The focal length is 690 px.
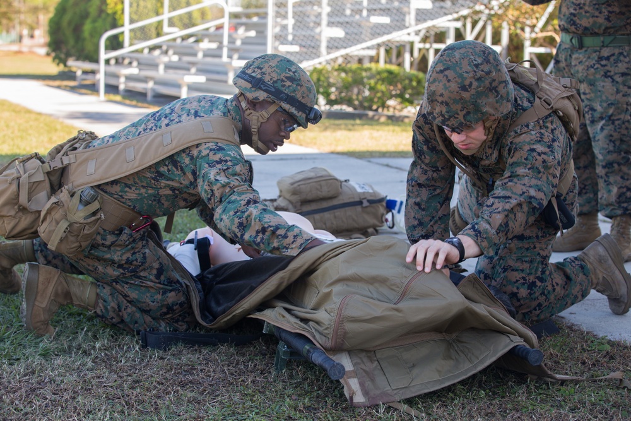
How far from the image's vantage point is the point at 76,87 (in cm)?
1822

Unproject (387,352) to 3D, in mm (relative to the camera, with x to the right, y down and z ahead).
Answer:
(276, 547, 2668)

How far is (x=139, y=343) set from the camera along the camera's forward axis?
3240 mm

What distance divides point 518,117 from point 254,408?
5.44 ft

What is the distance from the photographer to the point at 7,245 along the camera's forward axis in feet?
11.8

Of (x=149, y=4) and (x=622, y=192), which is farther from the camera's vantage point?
(x=149, y=4)

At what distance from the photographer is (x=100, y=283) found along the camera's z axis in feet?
11.2

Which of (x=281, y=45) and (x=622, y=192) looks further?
(x=281, y=45)

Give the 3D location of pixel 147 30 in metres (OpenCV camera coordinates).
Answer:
(-4.24, -4.54, 17.45)

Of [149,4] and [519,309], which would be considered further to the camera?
[149,4]

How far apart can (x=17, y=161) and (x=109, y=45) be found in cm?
1786

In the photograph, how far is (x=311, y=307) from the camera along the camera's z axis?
2770 millimetres

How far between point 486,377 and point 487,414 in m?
0.28

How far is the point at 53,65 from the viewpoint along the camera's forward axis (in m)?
29.7

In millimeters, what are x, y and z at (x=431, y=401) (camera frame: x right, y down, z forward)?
(444, 727, 2639)

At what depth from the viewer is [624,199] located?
14.5ft

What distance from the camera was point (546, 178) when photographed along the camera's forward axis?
2906 mm

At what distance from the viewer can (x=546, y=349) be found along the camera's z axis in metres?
3.13

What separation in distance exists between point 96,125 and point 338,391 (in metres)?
8.72

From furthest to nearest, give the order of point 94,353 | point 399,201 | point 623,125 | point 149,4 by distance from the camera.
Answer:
point 149,4
point 399,201
point 623,125
point 94,353

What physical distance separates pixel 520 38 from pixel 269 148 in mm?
13839

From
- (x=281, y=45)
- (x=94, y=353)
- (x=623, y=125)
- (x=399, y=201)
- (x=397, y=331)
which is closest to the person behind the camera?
(x=397, y=331)

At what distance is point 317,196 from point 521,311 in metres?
1.79
